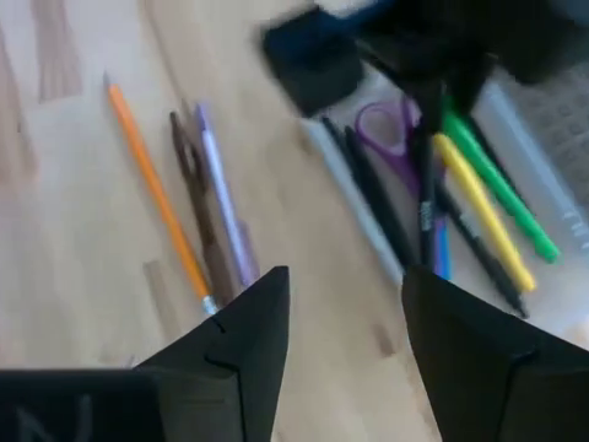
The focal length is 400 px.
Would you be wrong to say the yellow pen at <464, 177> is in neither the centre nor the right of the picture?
yes
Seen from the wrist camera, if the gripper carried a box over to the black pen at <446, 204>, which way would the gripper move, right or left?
right
